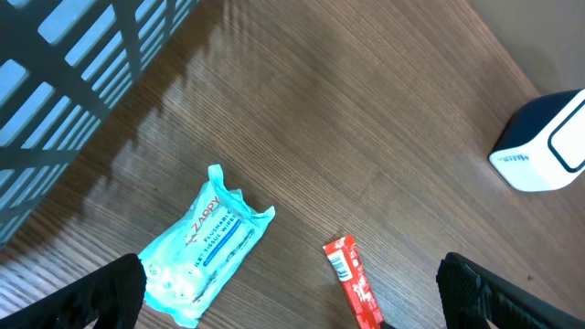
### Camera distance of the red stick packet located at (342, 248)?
In this image, the depth of the red stick packet is roughly 32.4cm.

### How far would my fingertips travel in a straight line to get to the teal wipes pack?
The teal wipes pack is located 17.7cm from the end effector's fingertips.

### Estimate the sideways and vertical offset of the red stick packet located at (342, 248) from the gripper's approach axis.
To line the gripper up with the red stick packet located at (342, 248) in its own frame, it should move 5.4cm to the right and 15.1cm down.

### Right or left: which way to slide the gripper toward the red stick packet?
With respect to the fingers, the red stick packet is located on the right.

